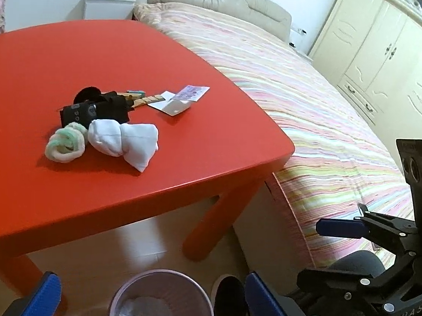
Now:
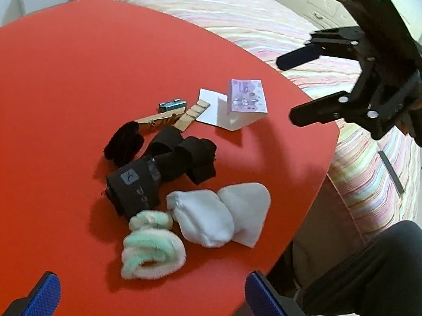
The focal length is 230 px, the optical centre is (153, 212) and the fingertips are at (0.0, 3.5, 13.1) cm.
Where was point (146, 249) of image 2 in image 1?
[62, 136]
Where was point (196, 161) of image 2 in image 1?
[115, 106]
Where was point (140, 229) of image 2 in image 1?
[65, 129]
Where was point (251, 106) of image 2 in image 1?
[187, 97]
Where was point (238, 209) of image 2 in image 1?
[127, 132]
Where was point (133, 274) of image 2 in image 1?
[51, 153]
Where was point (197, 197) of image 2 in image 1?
[104, 121]
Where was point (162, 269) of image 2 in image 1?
[68, 155]
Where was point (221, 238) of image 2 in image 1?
[111, 147]
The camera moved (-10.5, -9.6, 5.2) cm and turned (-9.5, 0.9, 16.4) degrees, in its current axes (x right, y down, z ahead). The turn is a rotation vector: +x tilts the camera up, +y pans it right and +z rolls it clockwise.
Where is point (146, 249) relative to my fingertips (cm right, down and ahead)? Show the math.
Match in image 1: (62, 136)
Lens distortion: significant, but it mostly cancels in the depth
Corrected for the turn = (62, 136) rotated by (9.5, -0.9, -16.4) degrees = (27, 123)
Parallax in y = 123 - 249 = -126 px
Pixels from centre = 123 - 212 = -89 px
Depth = (focal length · move down - pixels from centre · move ahead) / parallax = (230 · (-9.6) - (-89) · 5.2) / (-126) = (-2208 - (-462.8)) / (-126) = -1745.2 / (-126) = 13.9 cm
Right of the camera = (x - centre x) · depth / focal length = (146 - 153) · 13.9 / 230 = -0.4 cm
Down from the camera = (y - centre y) · depth / focal length = (249 - 212) · 13.9 / 230 = 2.2 cm
Offset = (right, down, depth) - fingertips = (-0.4, 2.2, 13.9) - (0.0, 3.5, 13.1) = (-0.4, -1.3, 0.8) cm
Is that point where the fingertips would close? maybe
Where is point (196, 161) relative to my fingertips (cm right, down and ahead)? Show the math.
Match in image 1: (115, 106)
Lens distortion: too large to triangulate
Estimated depth ≈ 14.6 cm
Right of the camera ≈ 2.8 cm
Down from the camera ≈ -3.4 cm
Offset = (right, down, depth) - fingertips = (2.8, -3.4, 14.6) - (0.0, 3.5, 13.1) = (2.8, -6.9, 1.5) cm
Is that point where the fingertips would close? no
